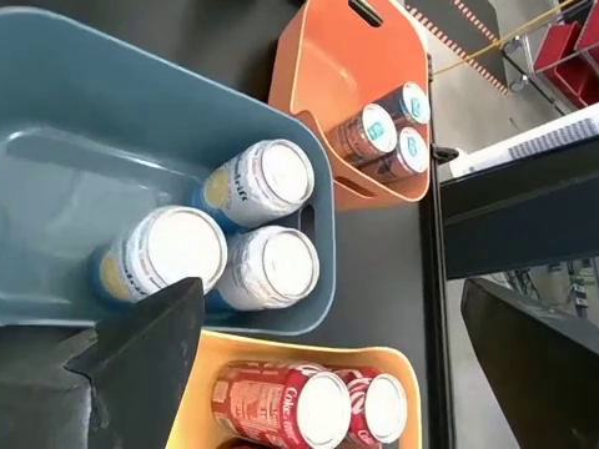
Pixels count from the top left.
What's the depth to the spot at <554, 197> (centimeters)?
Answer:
134.3 cm
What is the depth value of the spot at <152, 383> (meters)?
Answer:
0.077 m
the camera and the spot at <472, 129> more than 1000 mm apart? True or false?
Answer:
True
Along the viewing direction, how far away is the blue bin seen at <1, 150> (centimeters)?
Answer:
30.4 cm
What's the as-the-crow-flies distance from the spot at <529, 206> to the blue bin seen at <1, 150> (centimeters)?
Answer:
150.6 cm
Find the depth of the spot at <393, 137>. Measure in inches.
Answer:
16.7 in
